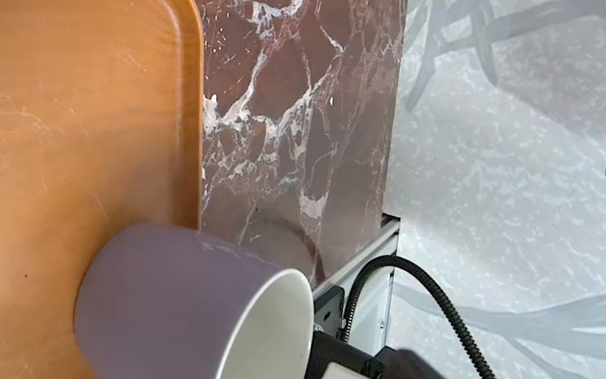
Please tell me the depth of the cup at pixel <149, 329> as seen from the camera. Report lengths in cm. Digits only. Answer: 19.2
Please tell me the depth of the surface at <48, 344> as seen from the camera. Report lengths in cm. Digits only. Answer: 20.4
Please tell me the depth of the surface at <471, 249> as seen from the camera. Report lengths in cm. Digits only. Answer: 71.2
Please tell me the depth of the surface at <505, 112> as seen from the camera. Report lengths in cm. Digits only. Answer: 65.9
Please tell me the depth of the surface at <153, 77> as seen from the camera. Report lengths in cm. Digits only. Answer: 22.7
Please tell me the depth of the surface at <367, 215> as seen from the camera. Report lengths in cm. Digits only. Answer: 61.5
